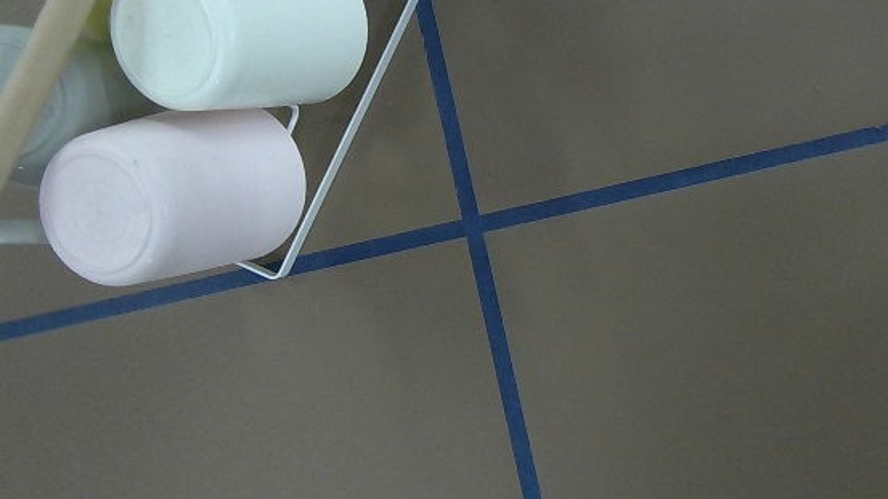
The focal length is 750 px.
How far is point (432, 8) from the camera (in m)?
0.431
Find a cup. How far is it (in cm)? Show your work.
Pixel: (259, 24)
Opposite edges: (113, 38), (365, 15)
Size in the image = √((365 - 113)² + (38 - 15)²) = 253 px
Actual size ≈ 10.1 cm
Depth = focal length · actual size / size in the image = 750 · 10.1 / 253 = 29.9 cm
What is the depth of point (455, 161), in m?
0.426
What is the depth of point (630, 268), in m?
0.420
